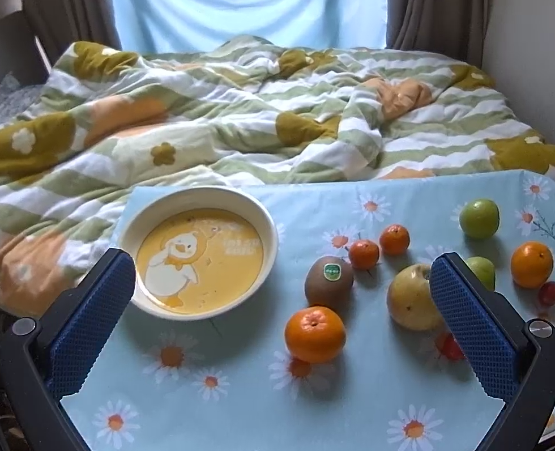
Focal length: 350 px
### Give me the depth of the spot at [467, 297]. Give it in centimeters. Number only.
8.8

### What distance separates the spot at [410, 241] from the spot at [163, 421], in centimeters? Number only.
34.1

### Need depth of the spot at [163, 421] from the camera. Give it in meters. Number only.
0.297

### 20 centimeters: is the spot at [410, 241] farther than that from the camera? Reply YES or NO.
YES.

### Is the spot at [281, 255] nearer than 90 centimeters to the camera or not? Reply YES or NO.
YES.

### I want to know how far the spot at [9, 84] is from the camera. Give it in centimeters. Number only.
106.2

